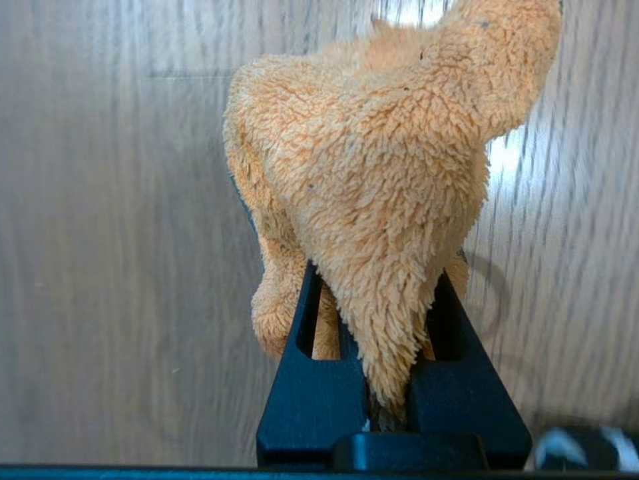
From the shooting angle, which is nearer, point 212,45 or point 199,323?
point 212,45

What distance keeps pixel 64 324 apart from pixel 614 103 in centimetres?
35.8

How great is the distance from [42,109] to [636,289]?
1.188 ft

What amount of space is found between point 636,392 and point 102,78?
36.0 centimetres

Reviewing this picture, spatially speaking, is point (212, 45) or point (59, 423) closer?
point (212, 45)

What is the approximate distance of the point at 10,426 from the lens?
0.318m

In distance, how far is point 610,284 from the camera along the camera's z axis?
0.753 feet

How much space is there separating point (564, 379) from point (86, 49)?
340 mm

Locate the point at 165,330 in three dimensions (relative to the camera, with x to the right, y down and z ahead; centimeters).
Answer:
(-10.1, 5.8, 27.8)

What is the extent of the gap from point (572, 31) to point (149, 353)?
310mm

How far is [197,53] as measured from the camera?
0.784ft

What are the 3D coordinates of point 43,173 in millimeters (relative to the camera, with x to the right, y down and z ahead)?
(-175, -42, 269)

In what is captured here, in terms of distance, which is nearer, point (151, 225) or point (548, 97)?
point (548, 97)

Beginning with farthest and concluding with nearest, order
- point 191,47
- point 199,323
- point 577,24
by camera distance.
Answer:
point 199,323
point 191,47
point 577,24

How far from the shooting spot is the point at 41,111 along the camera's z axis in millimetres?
261

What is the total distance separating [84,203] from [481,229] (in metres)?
0.241

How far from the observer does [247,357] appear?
0.273 metres

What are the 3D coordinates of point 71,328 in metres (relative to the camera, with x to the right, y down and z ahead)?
(-0.169, 0.060, 0.290)

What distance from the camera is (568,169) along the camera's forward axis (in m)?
0.221

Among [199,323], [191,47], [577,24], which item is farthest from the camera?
[199,323]

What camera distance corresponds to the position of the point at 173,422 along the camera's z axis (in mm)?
292

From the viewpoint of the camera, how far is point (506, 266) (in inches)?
9.31

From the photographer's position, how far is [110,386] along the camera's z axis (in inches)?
11.62
